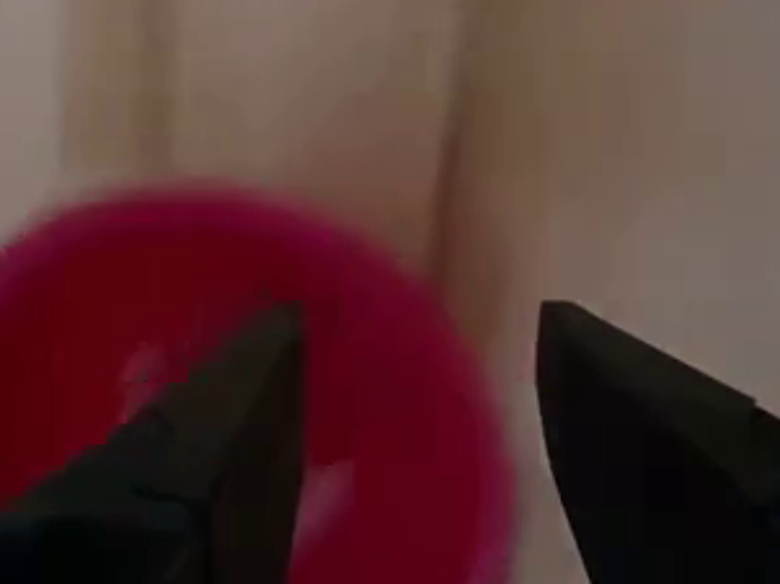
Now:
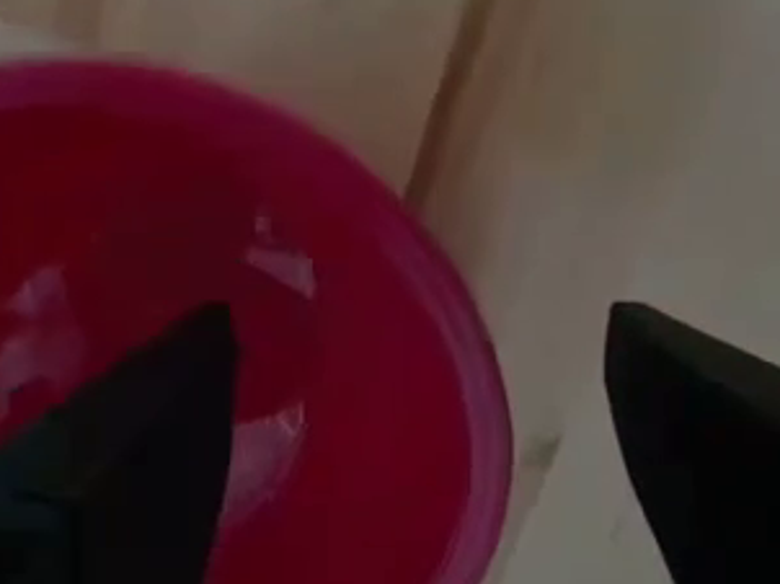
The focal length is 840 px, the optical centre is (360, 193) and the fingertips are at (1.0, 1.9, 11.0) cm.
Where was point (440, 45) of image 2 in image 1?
[433, 134]
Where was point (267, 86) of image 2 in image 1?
[299, 188]
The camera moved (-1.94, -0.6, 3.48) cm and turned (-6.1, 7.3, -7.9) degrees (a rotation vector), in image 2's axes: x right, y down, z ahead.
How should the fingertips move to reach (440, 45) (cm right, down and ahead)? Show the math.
Same point in image 1: (433, 134)
Lens distortion: small
Without the rotation = (433, 134) rotated by (6.1, -7.3, 7.9) degrees = (340, 47)
Shift in x = 340 - 440 = -100 px
Pixels from centre = 340 - 360 = -20 px
Depth = (focal length × move right - pixels from centre × move ahead) / shift = (840 × (-1.94) - (-20) × 3.48) / (-100) = (-1629.6 - (-69.6)) / (-100) = -1560 / (-100) = 15.6 cm
Right of the camera = (x - centre x) × depth / focal length = (440 - 360) × 15.6 / 840 = 1.5 cm
Down from the camera = (y - centre y) × depth / focal length = (45 - 193) × 15.6 / 840 = -2.7 cm
From the fingertips = (right, down, depth) - fingertips = (1.5, -2.7, 15.6) - (1.0, 1.9, 11.0) = (0.5, -4.6, 4.6) cm
Would the fingertips close on that exact spot? no
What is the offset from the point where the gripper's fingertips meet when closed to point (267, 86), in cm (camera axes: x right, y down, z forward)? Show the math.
Same point in image 1: (299, 188)
Lens distortion: small
Without the rotation = (299, 188) rotated by (6.1, -7.3, 7.9) degrees = (197, 81)
Shift in x = 197 - 267 = -70 px
Pixels from centre = 197 - 360 = -163 px
Depth = (focal length × move right - pixels from centre × move ahead) / shift = (840 × (-1.94) - (-163) × 3.48) / (-70) = (-1629.6 - (-567.24)) / (-70) = -1062.36 / (-70) = 15.2 cm
Right of the camera = (x - centre x) × depth / focal length = (267 - 360) × 15.2 / 840 = -1.7 cm
Down from the camera = (y - centre y) × depth / focal length = (86 - 193) × 15.2 / 840 = -1.9 cm
From the fingertips = (right, down, depth) - fingertips = (-1.7, -1.9, 15.2) - (1.0, 1.9, 11.0) = (-2.7, -3.8, 4.2) cm
Would the fingertips close on that exact spot? no
